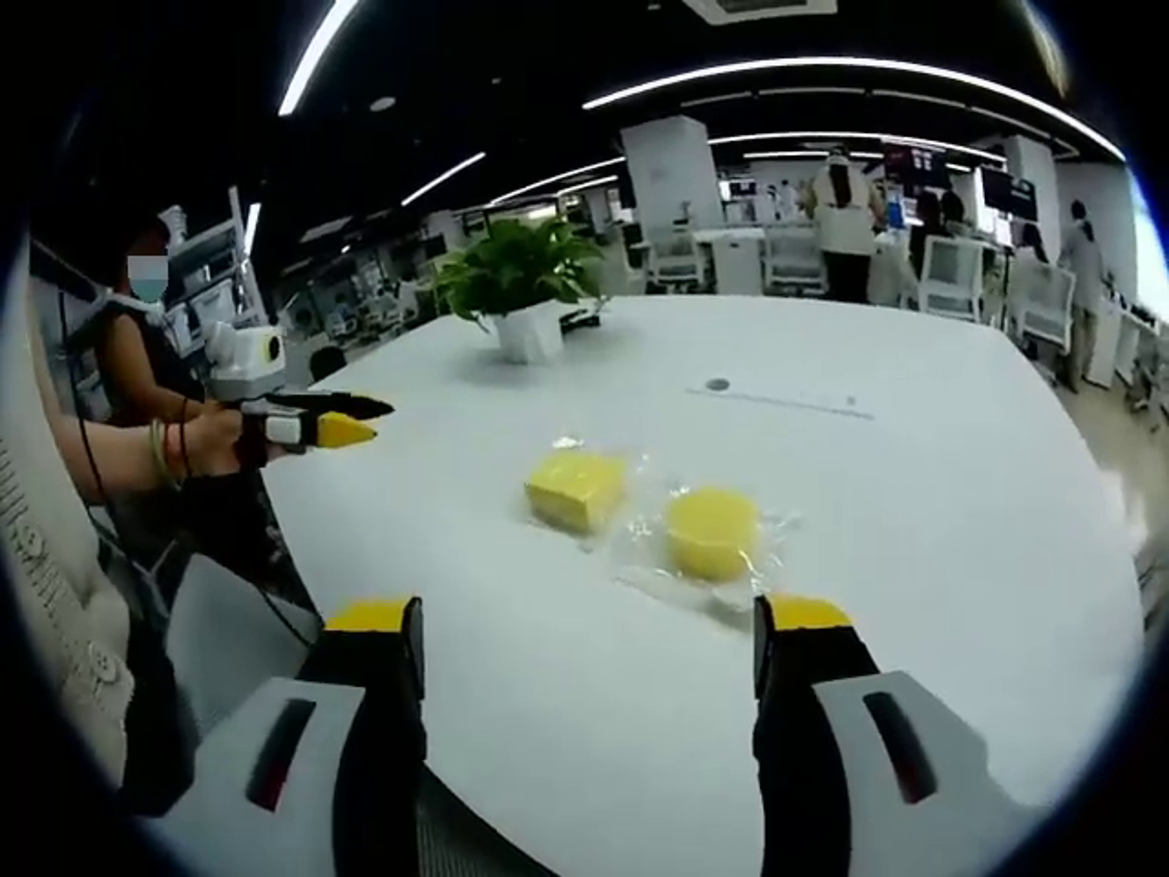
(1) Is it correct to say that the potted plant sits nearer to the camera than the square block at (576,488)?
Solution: no
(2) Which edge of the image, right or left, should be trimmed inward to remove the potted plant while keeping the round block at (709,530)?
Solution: left
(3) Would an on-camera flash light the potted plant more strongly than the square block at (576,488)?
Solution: no
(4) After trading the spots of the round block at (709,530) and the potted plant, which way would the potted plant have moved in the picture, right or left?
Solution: right
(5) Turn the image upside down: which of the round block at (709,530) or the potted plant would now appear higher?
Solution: the round block
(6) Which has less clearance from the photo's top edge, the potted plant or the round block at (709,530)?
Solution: the potted plant
